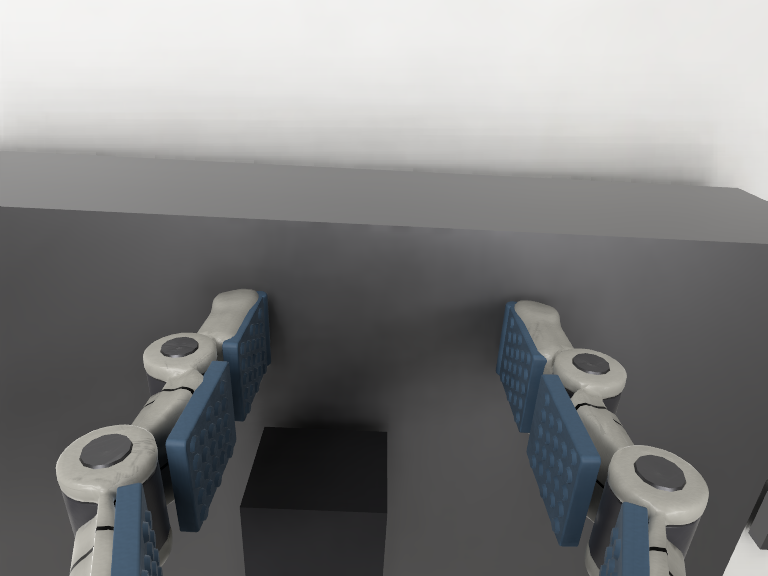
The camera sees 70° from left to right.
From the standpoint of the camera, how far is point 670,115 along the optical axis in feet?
0.657

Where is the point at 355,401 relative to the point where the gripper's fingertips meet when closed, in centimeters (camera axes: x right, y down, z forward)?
(-0.9, 1.5, 2.5)

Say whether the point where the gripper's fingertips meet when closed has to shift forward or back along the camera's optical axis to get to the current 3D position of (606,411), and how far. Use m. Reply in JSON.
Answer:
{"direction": "back", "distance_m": 0.031}

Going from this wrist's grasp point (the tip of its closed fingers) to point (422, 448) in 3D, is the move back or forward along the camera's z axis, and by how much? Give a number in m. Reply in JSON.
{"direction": "forward", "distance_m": 0.032}

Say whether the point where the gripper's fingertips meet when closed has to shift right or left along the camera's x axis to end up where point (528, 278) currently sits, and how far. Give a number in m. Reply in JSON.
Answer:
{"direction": "right", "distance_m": 0.038}

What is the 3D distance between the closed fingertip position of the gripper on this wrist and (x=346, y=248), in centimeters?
3.1

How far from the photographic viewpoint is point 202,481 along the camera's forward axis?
101 millimetres

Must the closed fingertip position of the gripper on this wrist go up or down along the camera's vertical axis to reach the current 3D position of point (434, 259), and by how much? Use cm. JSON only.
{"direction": "up", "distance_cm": 2.6}

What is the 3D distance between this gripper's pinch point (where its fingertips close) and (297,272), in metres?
0.033

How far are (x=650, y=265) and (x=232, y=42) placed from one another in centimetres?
15.3

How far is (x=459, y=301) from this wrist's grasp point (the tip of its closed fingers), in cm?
2.7

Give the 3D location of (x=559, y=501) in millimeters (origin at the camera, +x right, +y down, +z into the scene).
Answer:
(33, 40, 103)

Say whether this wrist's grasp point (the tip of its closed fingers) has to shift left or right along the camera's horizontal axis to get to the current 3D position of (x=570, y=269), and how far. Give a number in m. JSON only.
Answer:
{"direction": "right", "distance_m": 0.049}

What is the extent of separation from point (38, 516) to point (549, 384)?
17.5 centimetres

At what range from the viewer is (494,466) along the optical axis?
174 mm

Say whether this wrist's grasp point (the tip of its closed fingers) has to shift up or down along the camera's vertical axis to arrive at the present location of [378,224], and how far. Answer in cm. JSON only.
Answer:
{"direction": "up", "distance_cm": 3.5}

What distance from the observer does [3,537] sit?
189mm

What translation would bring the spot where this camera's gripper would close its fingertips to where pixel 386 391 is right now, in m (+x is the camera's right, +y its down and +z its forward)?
(0.001, 0.012, 0.023)

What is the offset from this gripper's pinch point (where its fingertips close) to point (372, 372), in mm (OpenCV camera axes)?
(-3, 6, 20)

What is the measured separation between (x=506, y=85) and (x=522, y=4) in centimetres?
2.6
